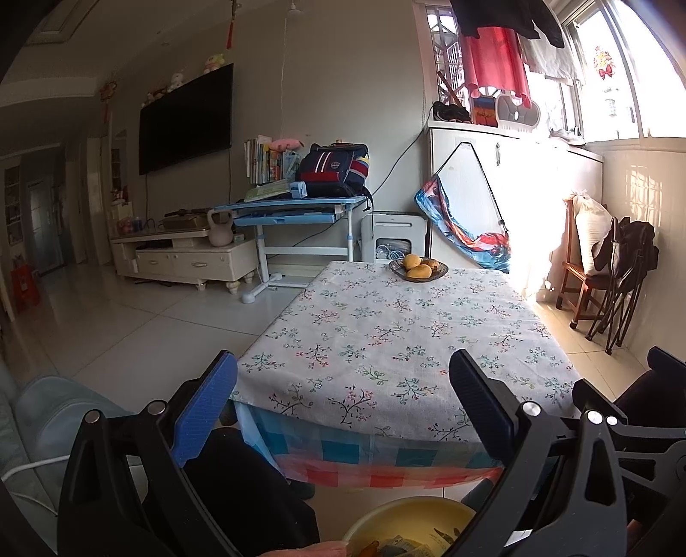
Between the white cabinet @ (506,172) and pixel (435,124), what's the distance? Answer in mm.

Estimated: 451 mm.

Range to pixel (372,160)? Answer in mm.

Around 1494 mm.

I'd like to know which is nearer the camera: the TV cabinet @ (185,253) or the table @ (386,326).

Pretty sure it's the table.

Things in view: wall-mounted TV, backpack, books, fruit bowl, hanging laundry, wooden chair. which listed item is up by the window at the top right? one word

Laundry

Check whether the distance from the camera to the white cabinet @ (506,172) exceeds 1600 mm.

no

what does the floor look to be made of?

It looks like glossy ceramic tile.

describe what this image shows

A bright tiled living area seen past dark gripper jaws, with a cloth-covered table in the middle, a desk with a backpack behind it, a wall-mounted TV on the left and laundry hanging by the window.

